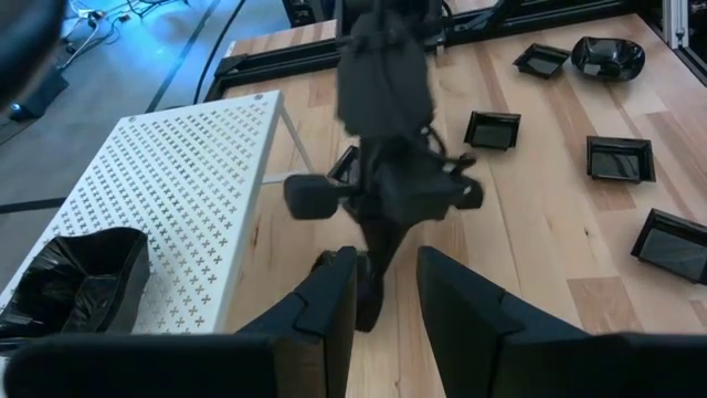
1. Measure the sideways offset of the black plate located at (620, 156) from the jaws.
Right: 28.9 cm.
2. The glossy black dish located at (671, 242) sideways from the fingers: how far?
Right: 28.8 cm.
3. Along the approach direction, how far must the gripper still advance to reach the glossy black dish located at (671, 242)?
20.7 cm.
